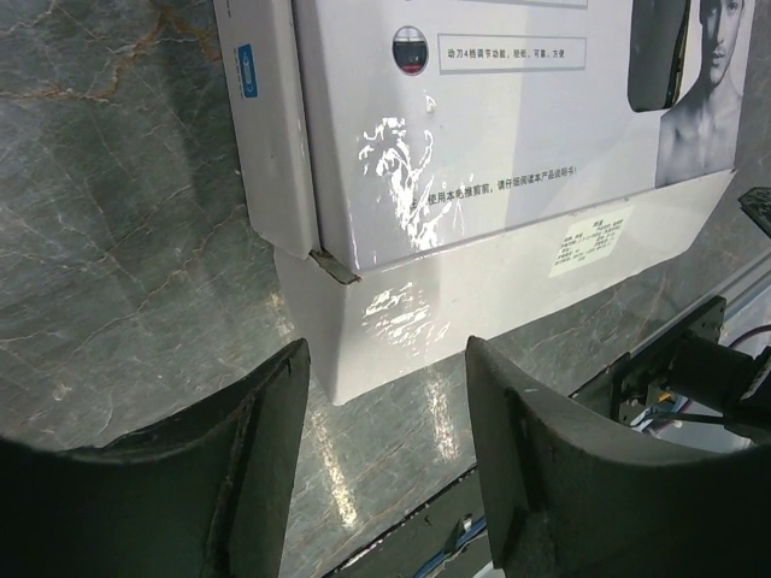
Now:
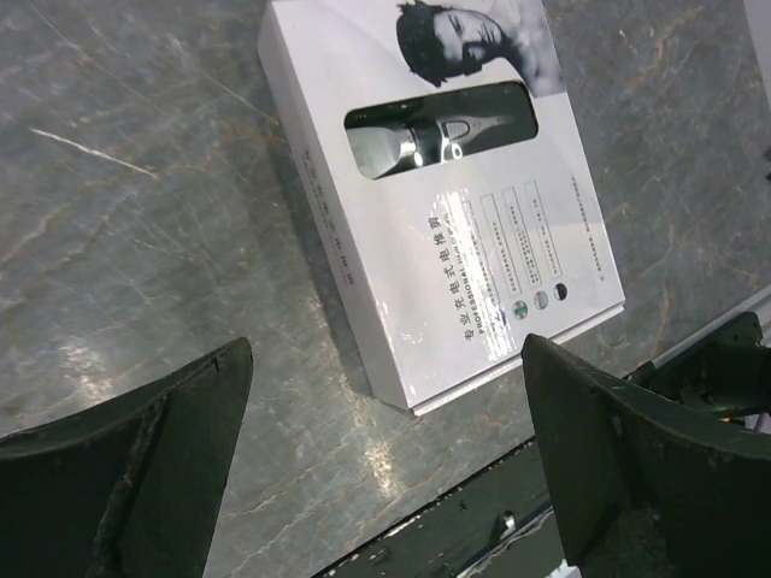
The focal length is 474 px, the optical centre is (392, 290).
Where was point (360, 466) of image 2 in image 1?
[324, 507]
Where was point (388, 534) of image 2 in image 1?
[346, 564]
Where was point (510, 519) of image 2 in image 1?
[468, 521]
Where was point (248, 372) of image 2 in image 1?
on the gripper
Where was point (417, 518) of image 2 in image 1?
[379, 543]
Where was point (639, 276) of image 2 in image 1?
hidden
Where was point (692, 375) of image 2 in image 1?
[660, 365]
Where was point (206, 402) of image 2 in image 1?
on the gripper
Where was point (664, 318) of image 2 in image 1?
[653, 307]
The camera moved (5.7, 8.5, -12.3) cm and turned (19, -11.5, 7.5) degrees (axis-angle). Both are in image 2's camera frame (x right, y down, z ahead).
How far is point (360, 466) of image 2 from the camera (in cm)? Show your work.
Same point in image 1: (324, 507)
Lens distortion: small
With the camera's turn undone = (324, 507) rotated by (-19, 11.5, -7.5) degrees = (464, 743)
Disparity in y = 743 - 466 = 277 px
Pixels from centre = 743 - 290 = 453 px
Depth = (focal length × move down - pixels from centre × move ahead) / disparity = (474 × 8.5 - 453 × (-12.3)) / 277 = (4029 - (-5571.9)) / 277 = 9600.9 / 277 = 34.7 cm
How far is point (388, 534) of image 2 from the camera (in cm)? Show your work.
Same point in image 1: (346, 564)
Lens distortion: small
With the camera's turn undone = (346, 564) rotated by (-19, 11.5, -7.5) degrees = (504, 839)
Disparity in y = 839 - 534 = 305 px
Pixels from centre = 839 - 290 = 549 px
Depth = (focal length × move down - pixels from centre × move ahead) / disparity = (474 × 8.5 - 549 × (-12.3)) / 305 = (4029 - (-6752.7)) / 305 = 10781.7 / 305 = 35.3 cm
